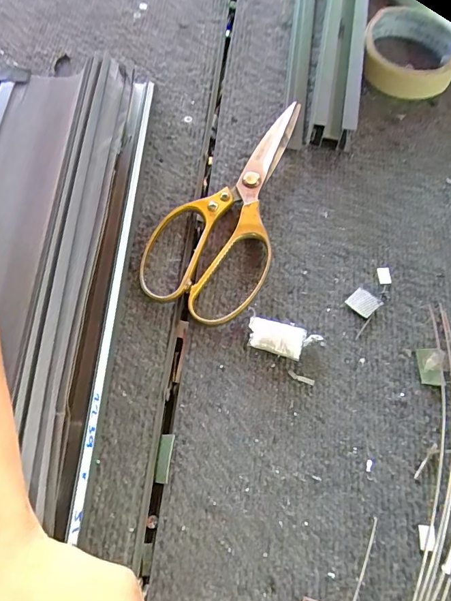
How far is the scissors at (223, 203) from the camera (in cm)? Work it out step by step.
Edge pixels: (299, 103), (192, 319)
Physical size across the view ≈ 17.7 cm
Size in the image = √((299 - 192)² + (319 - 103)²) = 241 px
Focal length ≈ 420 px
Depth = focal length × physical size / size in the image = 420 × 17.7 / 241 = 30.8 cm
